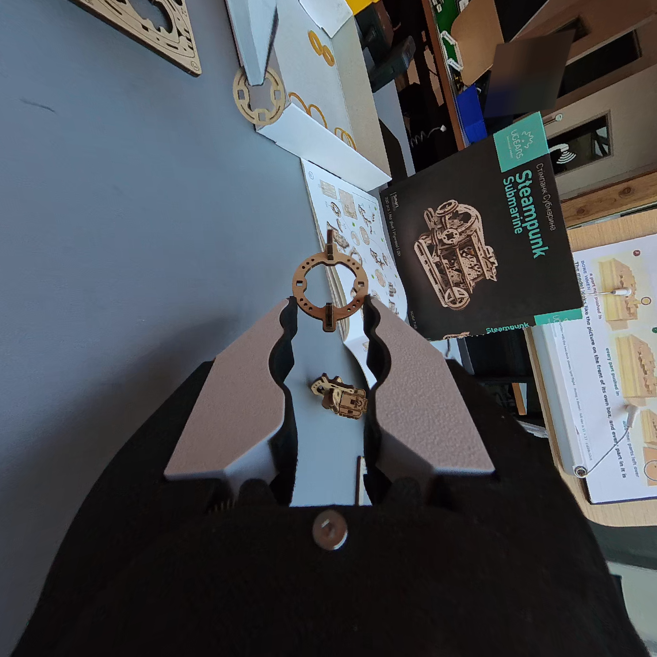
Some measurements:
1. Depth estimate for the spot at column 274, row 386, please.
Looks like 8.4cm.
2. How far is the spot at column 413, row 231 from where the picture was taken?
35.3cm from the camera.
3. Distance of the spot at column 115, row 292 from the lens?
Somewhere near 11.6cm.
